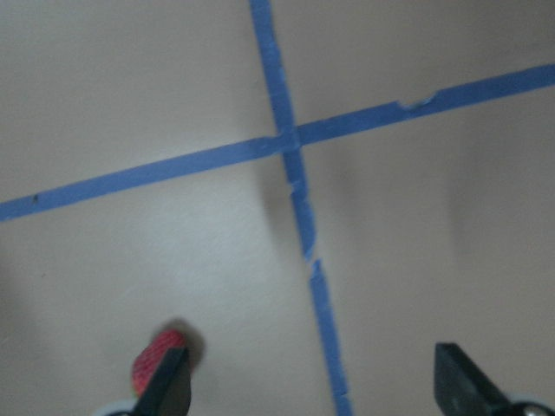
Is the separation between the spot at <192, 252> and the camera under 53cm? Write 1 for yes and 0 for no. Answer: 1
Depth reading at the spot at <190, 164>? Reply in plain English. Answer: I'd estimate 20.2cm.
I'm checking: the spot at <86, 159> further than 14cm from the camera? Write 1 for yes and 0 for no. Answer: 1
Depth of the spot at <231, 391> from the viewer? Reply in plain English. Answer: Around 23.4cm.
